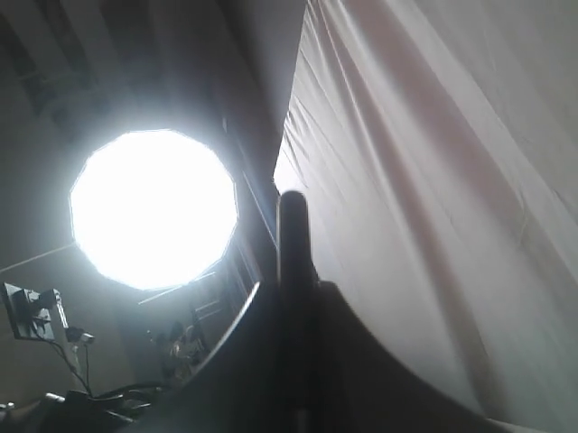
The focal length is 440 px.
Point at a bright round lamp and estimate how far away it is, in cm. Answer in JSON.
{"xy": [153, 208], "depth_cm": 253.4}
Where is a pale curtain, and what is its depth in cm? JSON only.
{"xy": [433, 180], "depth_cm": 83.3}
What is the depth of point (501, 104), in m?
0.595
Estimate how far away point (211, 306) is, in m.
3.818
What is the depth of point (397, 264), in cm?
117.4
